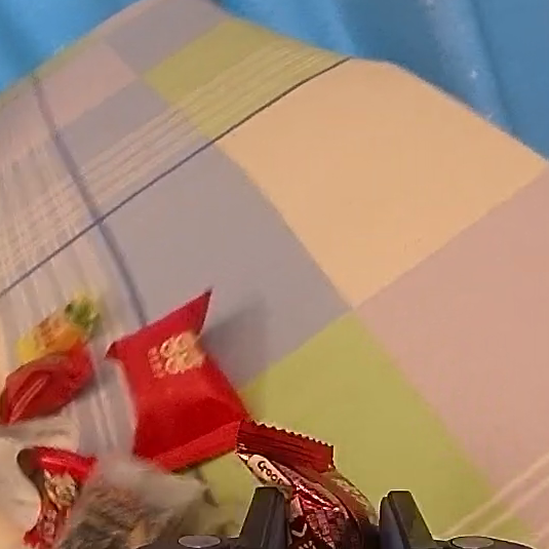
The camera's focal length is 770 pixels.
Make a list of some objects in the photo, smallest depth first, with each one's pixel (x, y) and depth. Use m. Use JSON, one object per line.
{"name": "red snack packet", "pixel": [188, 412], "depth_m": 0.263}
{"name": "yellow candy wrapper", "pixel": [63, 329], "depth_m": 0.332}

